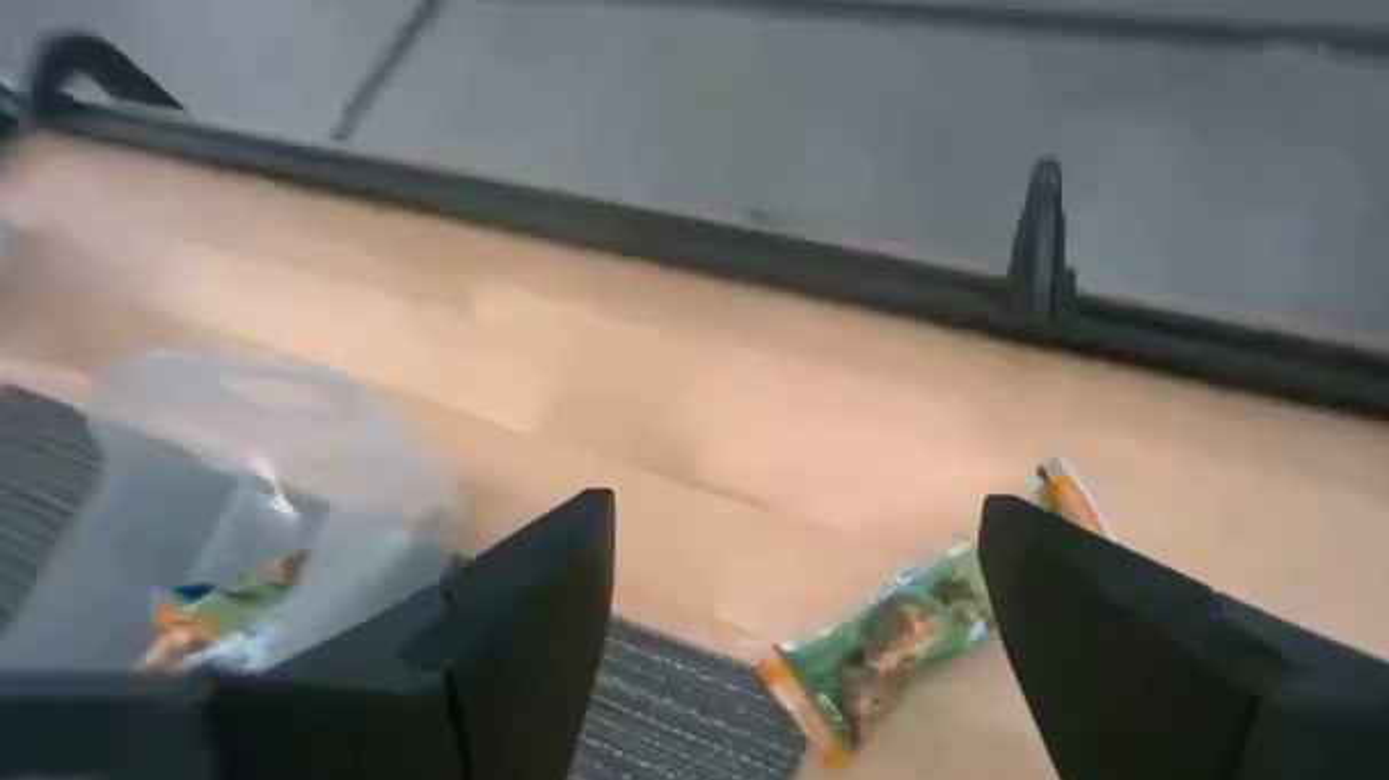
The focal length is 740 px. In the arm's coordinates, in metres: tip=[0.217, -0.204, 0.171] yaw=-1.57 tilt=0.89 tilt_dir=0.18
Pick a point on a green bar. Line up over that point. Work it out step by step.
Green bar: at (900, 641)
Where the gripper would land: (867, 702)
Gap right in the image: about 0.013 m
Gap up in the image: about 0.018 m
Image right, in the arm's axes = (cos(yaw), sin(yaw)) = (cos(-1.57), sin(-1.57)) = (0.001, -1.000)
Image up, in the arm's axes = (-sin(yaw), cos(yaw)) = (1.000, 0.001)
Move = gap right * image right + gap up * image up = 0.013 * (0.001, -1.000) + 0.018 * (1.000, 0.001) = (0.018, -0.013) m
Goal = tip + move = (0.217, -0.204) + (0.018, -0.013) = (0.235, -0.217) m
Distance to move = sqrt(0.018^2 + (-0.013)^2) = 0.022 m
Lined up to begin with (within 0.02 m)? 0.022 >= 0.02, so no
